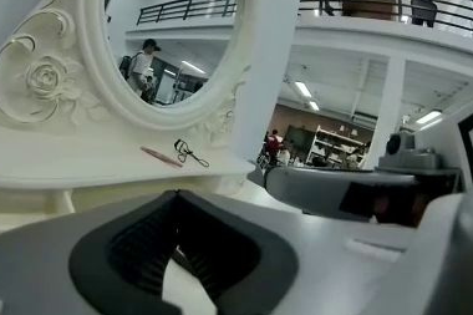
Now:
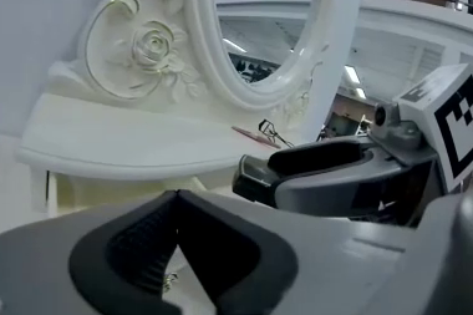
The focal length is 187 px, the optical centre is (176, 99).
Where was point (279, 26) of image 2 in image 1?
hidden
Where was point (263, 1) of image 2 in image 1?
[216, 24]
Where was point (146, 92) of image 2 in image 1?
[43, 117]
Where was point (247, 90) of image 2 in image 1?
[152, 112]
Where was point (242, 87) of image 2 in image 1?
[145, 110]
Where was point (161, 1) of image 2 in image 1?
[56, 38]
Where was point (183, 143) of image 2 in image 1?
[65, 162]
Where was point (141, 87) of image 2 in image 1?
[40, 113]
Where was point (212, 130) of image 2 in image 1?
[113, 151]
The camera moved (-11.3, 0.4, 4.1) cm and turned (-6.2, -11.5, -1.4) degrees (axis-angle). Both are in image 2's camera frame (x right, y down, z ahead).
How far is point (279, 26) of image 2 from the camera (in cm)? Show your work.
Match in image 1: hidden, so can't triangulate
Estimated depth ≈ 343.8 cm
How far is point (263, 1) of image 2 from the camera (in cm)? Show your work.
Match in image 1: (216, 24)
Lens distortion: too large to triangulate
Estimated depth ≈ 338.6 cm
